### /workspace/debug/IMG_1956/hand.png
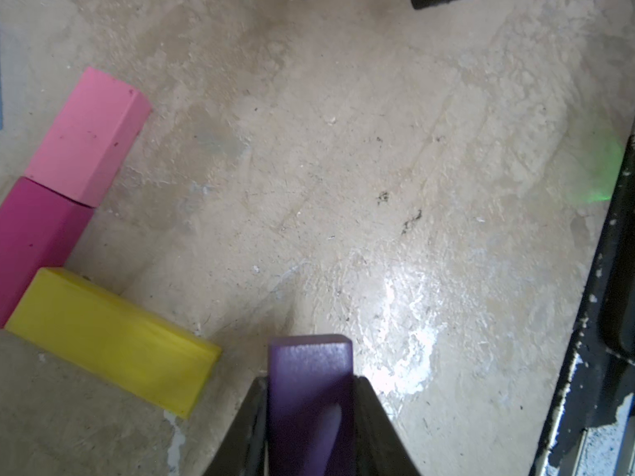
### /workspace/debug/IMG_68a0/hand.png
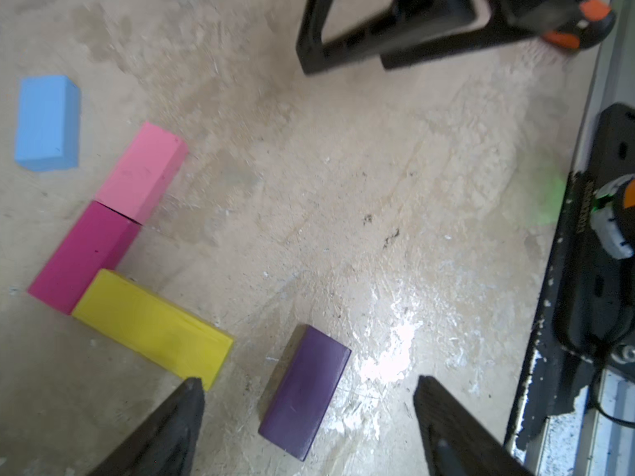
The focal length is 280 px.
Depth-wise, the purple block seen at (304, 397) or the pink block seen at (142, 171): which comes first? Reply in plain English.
The purple block.
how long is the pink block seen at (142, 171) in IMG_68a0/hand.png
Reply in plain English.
I make the pink block seen at (142, 171) in IMG_68a0/hand.png about 5.9 cm.
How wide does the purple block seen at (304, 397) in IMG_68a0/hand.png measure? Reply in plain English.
Somewhere near 2.9 cm.
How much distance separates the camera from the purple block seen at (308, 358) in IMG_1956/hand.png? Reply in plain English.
It's 9.2 cm away.
